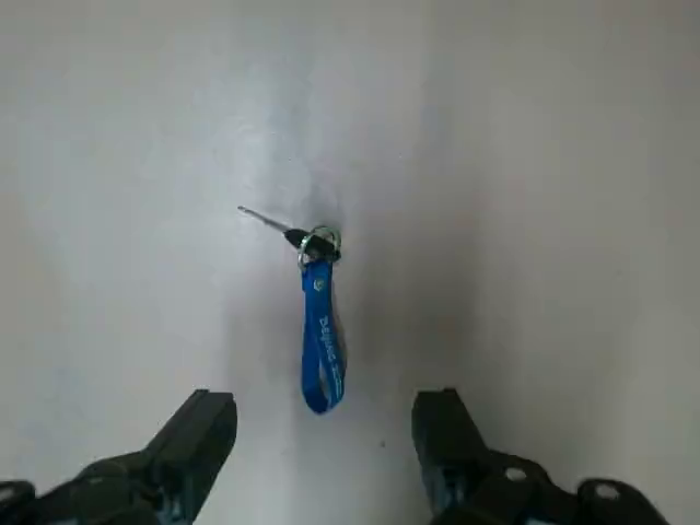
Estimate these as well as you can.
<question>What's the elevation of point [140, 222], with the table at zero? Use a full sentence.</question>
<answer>Relative to the table, the height of point [140, 222] is 0.000 meters.</answer>
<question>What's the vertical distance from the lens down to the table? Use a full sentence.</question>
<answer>The camera is 0.258 meters above the table.</answer>
